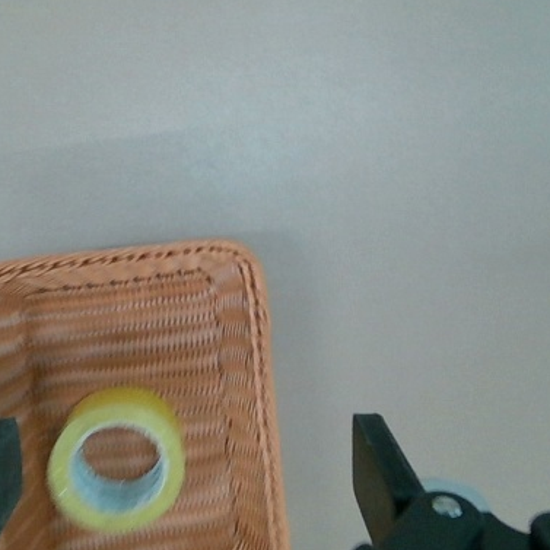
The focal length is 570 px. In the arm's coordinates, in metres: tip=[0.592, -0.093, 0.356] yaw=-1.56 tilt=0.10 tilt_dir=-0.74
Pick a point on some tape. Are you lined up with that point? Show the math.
Tape: at (118, 460)
Where the gripper would land: (181, 272)
Error right in the picture ≈ -0.060 m
Error up in the picture ≈ -0.166 m
Picture right, in the arm's axes = (cos(yaw), sin(yaw)) = (cos(-1.56), sin(-1.56)) = (0.011, -1.000)
Picture up, in the arm's axes = (-sin(yaw), cos(yaw)) = (1.000, 0.011)
Move = error right · picture right + error up · picture up = -0.060 · (0.011, -1.000) + (-0.166) · (1.000, 0.011) = (-0.167, 0.058) m
New position = tip + move = (0.592, -0.093) + (-0.167, 0.058) = (0.425, -0.035) m
Distance to move = √((-0.167)² + 0.058²) = 0.177 m
Lined up (within 0.02 m)? 0.177 ≥ 0.02, so no
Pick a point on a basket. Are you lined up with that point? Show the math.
Basket: at (257, 349)
Where the gripper would land: (181, 272)
Error right in the picture ≈ 0.059 m
Error up in the picture ≈ -0.057 m
Picture right, in the arm's axes = (cos(yaw), sin(yaw)) = (cos(-1.56), sin(-1.56)) = (0.011, -1.000)
Picture up, in the arm's axes = (-sin(yaw), cos(yaw)) = (1.000, 0.011)
Move = error right · picture right + error up · picture up = 0.059 · (0.011, -1.000) + (-0.057) · (1.000, 0.011) = (-0.056, -0.060) m
New position = tip + move = (0.592, -0.093) + (-0.056, -0.060) = (0.536, -0.153) m
Distance to move = √((-0.056)² + (-0.060)²) = 0.082 m
Lined up (within 0.02 m)? 0.082 ≥ 0.02, so no
